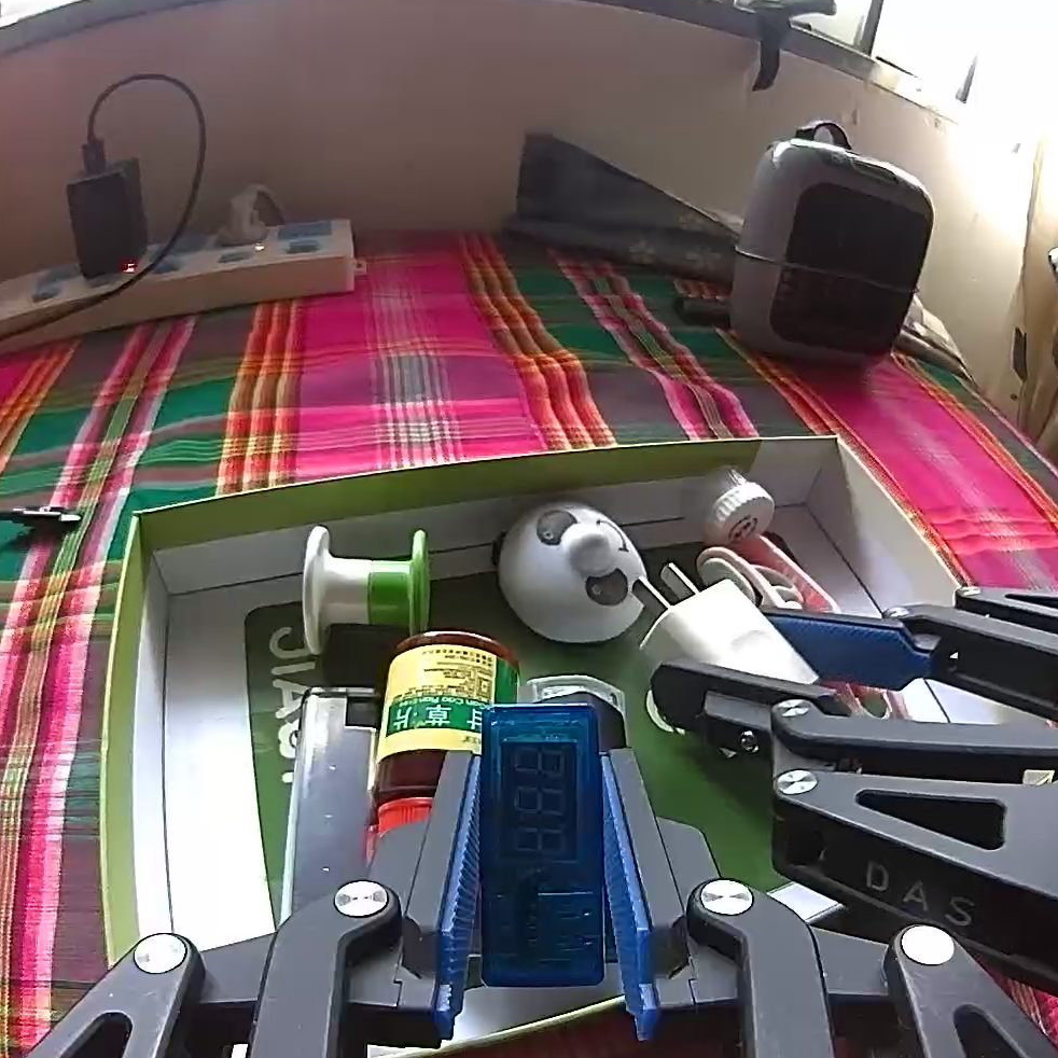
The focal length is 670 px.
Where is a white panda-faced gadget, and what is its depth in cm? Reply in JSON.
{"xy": [574, 574], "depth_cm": 18.6}
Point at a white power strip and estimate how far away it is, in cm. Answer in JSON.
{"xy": [170, 283], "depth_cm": 30.5}
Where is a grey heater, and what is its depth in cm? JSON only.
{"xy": [833, 251], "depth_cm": 30.0}
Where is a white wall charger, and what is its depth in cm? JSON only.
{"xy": [725, 639], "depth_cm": 17.0}
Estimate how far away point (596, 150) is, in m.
0.41
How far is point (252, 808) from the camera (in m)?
0.15
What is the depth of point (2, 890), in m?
0.12
